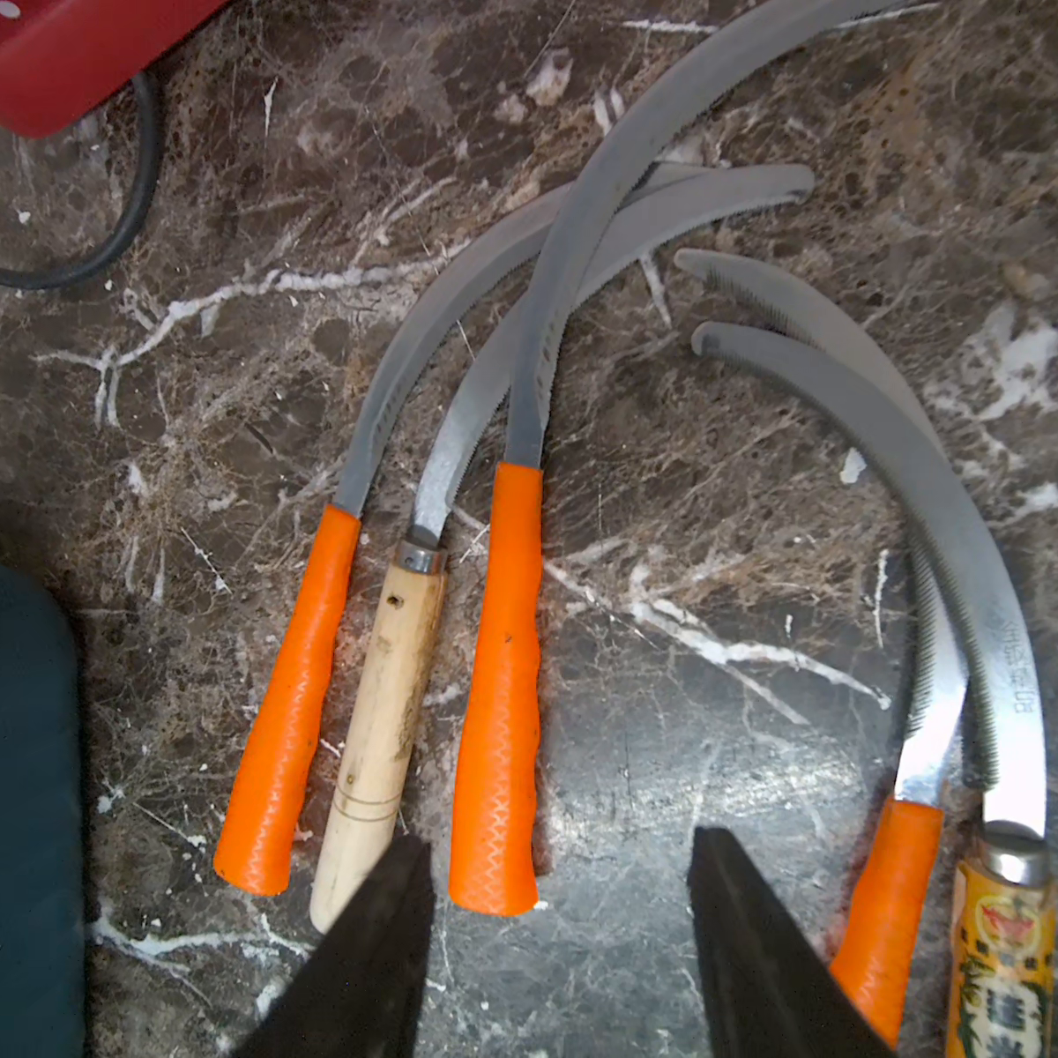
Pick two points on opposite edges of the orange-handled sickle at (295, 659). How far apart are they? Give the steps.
Real size ≈ 14.3 cm
Edges: (247, 891), (327, 507)
Size in the image = sqrt((327 - 247)^2 + (891 - 507)^2) = 392 px
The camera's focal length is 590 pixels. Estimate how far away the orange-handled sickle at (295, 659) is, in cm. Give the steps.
Depth = focal length * real size / size in the image = 590 * 14.3 / 392 = 21.5 cm
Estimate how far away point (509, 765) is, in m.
0.201
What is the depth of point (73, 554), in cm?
27.1
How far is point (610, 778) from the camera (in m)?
0.207
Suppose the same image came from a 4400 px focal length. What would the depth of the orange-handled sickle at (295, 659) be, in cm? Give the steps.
Depth = focal length * real size / size in the image = 4400 * 14.3 / 392 = 160.5 cm
